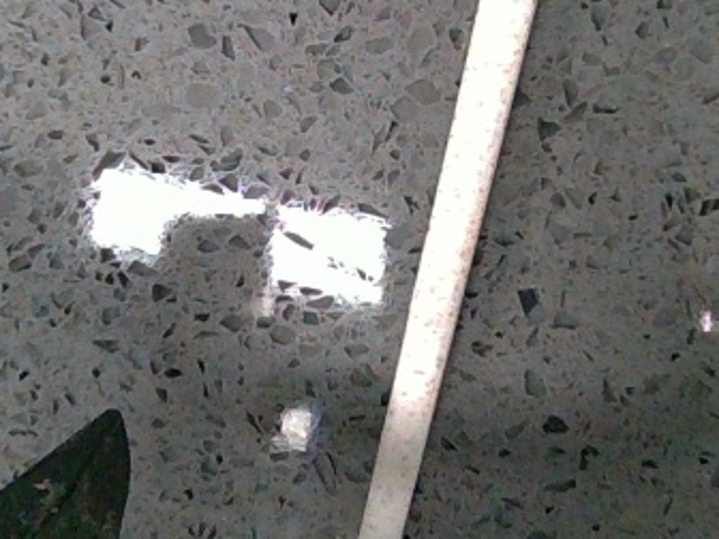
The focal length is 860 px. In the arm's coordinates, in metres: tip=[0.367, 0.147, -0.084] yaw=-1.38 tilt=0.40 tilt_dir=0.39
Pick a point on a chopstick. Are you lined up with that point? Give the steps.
Chopstick: pixel (459, 234)
Spot straight below the gripper: (461, 407)
Error right in the image ≈ -0.001 m
Error up in the image ≈ 0.023 m
Image right, in the arm's axes = (cos(yaw), sin(yaw)) = (cos(-1.38), sin(-1.38)) = (0.190, -0.982)
Image up, in the arm's axes = (-sin(yaw), cos(yaw)) = (0.982, 0.190)
Move = error right * image right + error up * image up = -0.001 * (0.190, -0.982) + 0.023 * (0.982, 0.190) = (0.022, 0.005) m
New position = tip + move = (0.367, 0.147) + (0.022, 0.005) = (0.389, 0.152) m
Distance to move = sqrt(0.022^2 + 0.005^2) = 0.023 m
Lined up (within 0.02 m)? 0.023 >= 0.02, so no
